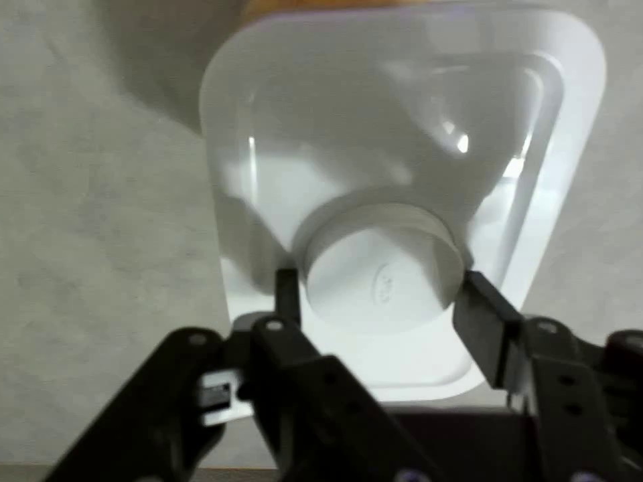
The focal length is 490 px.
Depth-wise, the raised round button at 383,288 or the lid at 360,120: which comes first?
lid
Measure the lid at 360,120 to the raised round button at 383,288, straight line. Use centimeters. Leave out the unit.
6
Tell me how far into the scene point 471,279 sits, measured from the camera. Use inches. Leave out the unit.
6
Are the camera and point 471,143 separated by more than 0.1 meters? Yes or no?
yes
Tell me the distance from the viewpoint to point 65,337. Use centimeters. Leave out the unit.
43
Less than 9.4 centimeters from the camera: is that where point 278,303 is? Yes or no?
no
